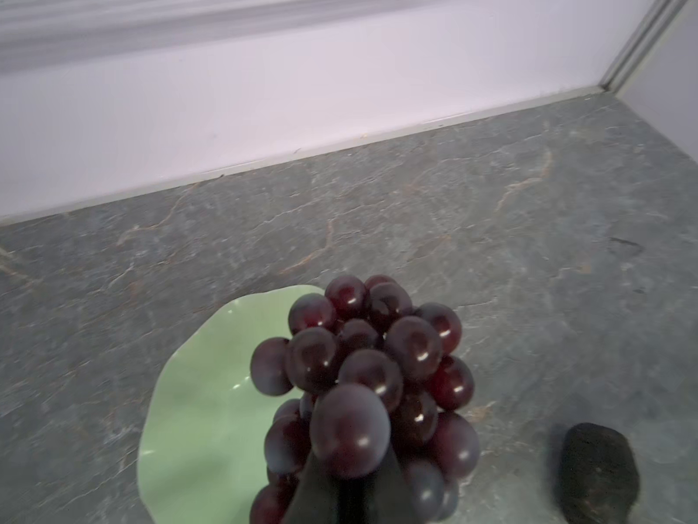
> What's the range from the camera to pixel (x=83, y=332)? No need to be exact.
0.35m
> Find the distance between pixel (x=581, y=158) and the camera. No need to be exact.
0.50m
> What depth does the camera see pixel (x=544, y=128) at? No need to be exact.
0.53m
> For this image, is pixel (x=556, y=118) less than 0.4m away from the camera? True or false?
false
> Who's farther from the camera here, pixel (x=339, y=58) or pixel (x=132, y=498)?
pixel (x=339, y=58)
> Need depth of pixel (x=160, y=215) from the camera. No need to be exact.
0.43m
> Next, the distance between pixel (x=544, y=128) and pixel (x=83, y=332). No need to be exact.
0.76m
